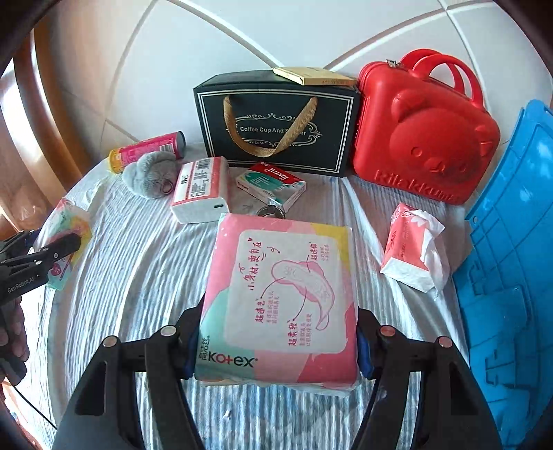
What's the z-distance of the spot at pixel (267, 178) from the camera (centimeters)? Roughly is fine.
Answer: I'd estimate 37 centimeters.
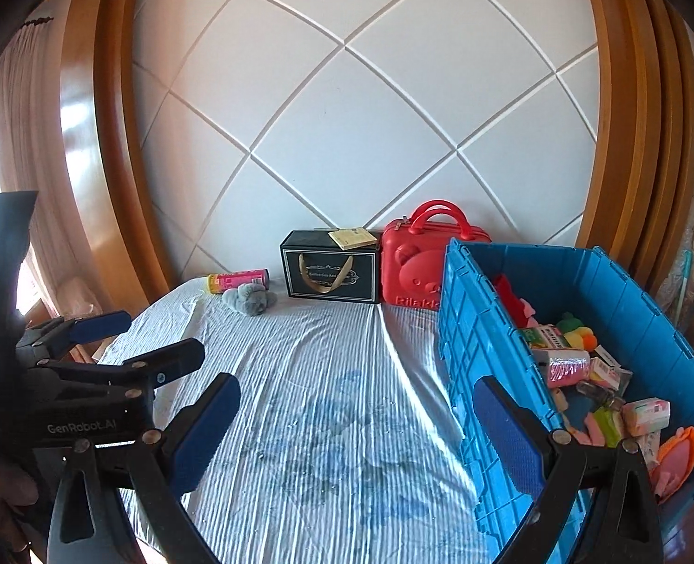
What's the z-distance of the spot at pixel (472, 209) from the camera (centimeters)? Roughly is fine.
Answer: I'd estimate 77 centimeters.
